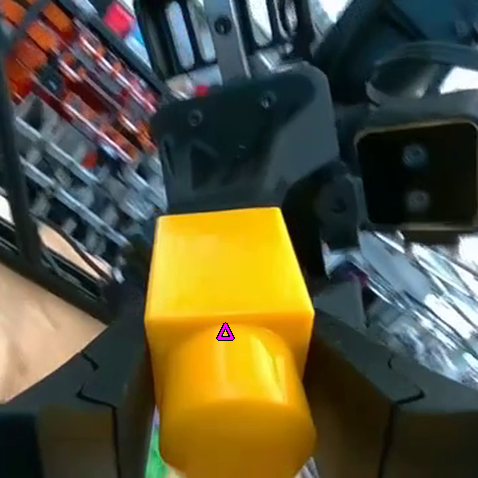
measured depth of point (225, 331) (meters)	0.077
